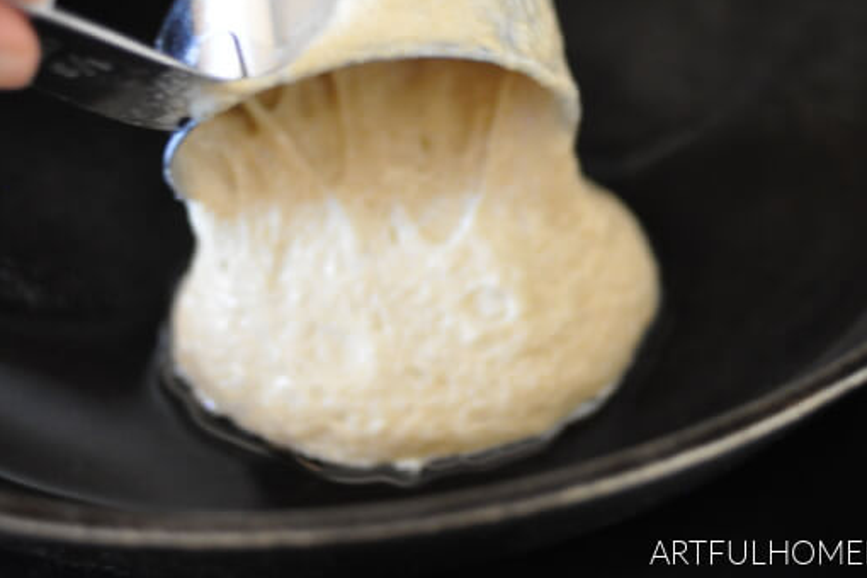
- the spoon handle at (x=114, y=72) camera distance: 283 millimetres.
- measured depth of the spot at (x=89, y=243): 370 millimetres.
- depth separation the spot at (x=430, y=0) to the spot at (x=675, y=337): 56 millimetres.
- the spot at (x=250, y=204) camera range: 333 millimetres.
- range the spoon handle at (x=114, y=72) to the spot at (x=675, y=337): 125 millimetres.
